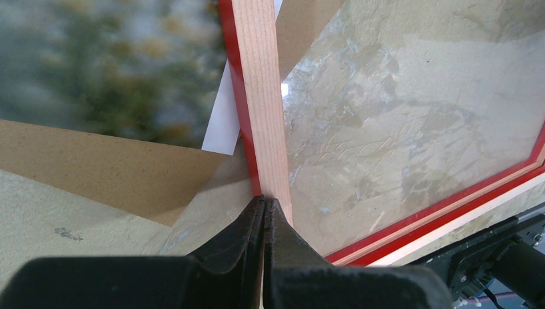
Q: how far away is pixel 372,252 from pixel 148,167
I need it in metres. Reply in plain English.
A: 0.200 m
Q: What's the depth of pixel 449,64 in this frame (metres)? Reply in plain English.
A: About 0.192 m from the camera.
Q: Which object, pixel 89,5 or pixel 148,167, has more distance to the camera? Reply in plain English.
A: Pixel 148,167 sits farther back.
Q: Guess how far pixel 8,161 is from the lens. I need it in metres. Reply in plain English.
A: Looks like 0.115 m.
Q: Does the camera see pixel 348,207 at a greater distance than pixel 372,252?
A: No
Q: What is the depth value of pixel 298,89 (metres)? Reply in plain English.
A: It's 0.153 m away.
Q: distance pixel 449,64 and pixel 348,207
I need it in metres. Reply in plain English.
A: My estimate is 0.123 m.
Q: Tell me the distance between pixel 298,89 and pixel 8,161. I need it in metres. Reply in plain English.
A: My estimate is 0.129 m.
